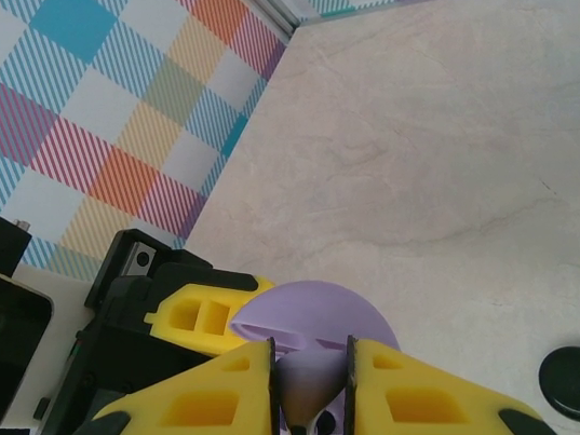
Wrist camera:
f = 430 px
Operator: Along the viewing direction, how far away is the point at (480, 218), in metres? Round it. Reply in plain English.
Robot: I'd estimate 0.40 m.
Operator: Guess how far the point at (541, 55) is from the lens. Give it in metres. Round it. Reply in plain English.
Robot: 0.42 m.
Operator: Check whether the point at (416, 143) lies at a greater depth than the point at (500, 214). Reply YES or NO.
Robot: YES.
